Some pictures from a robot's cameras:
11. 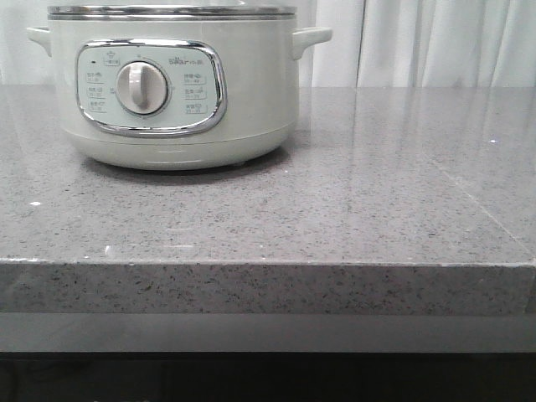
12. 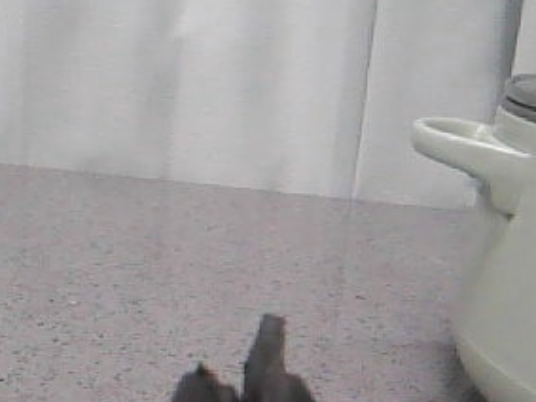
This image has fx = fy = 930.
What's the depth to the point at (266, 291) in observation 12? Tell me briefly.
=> The point at (266, 291) in observation 12 appears at a camera distance of 21.2 inches.
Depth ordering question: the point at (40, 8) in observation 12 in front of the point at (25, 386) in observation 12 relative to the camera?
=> nope
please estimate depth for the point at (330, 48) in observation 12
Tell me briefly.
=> The depth of the point at (330, 48) in observation 12 is 30.1 inches.
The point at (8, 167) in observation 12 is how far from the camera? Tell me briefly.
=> The depth of the point at (8, 167) in observation 12 is 31.1 inches.
